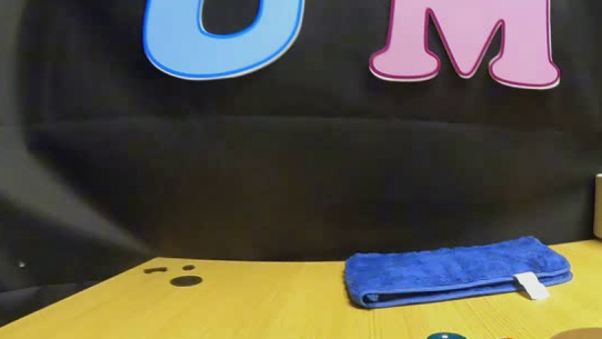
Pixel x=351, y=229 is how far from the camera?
That's 59.6 centimeters.
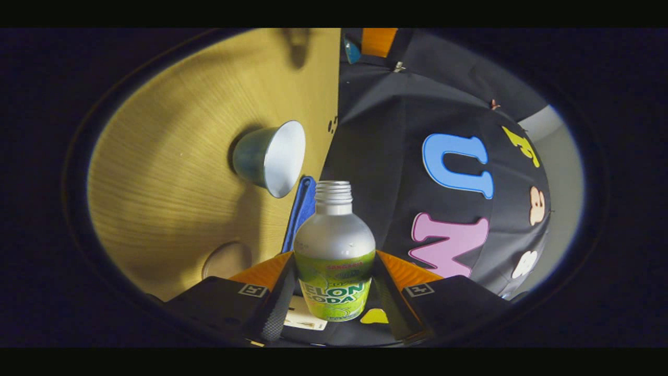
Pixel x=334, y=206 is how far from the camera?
That's 11.9 centimeters.
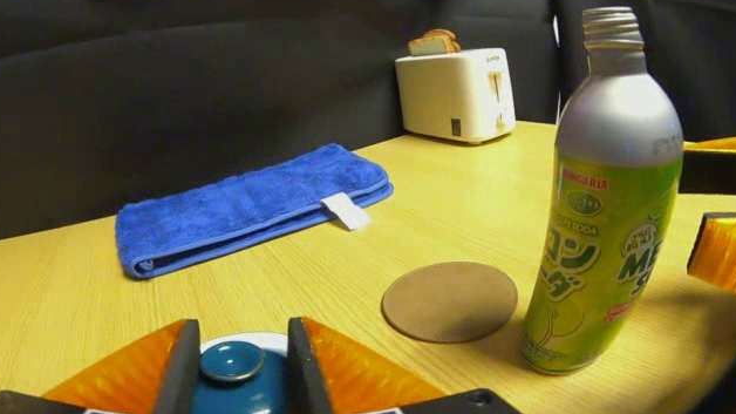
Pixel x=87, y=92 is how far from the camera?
That's 34.1 centimeters.
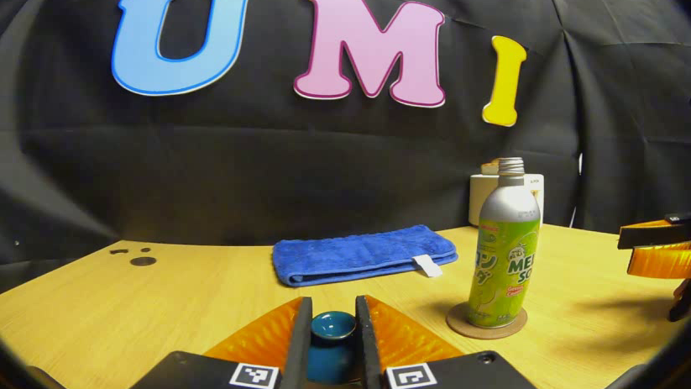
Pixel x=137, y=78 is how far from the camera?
That's 35.0 centimeters.
